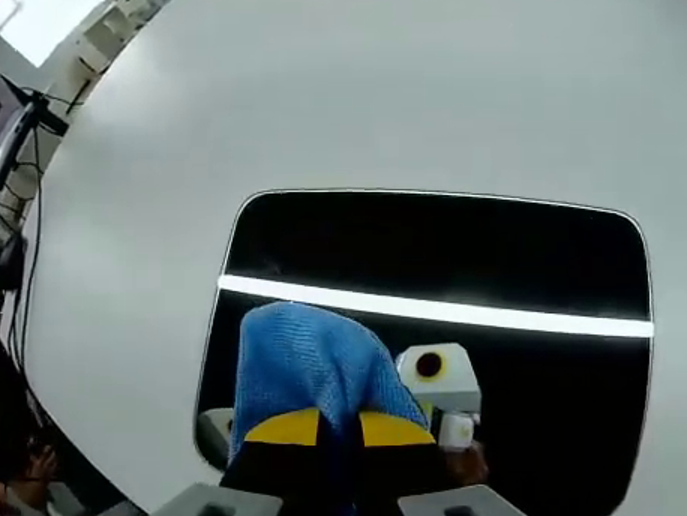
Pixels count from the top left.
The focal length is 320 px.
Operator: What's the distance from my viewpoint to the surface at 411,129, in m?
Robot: 0.166 meters
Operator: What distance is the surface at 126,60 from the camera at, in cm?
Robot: 43.1 centimeters
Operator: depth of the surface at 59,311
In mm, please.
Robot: 200 millimeters
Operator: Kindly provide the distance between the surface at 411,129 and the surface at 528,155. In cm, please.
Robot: 6.8 centimeters
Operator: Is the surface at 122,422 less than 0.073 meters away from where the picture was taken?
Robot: no
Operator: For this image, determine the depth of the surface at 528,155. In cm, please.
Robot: 14.4 centimeters
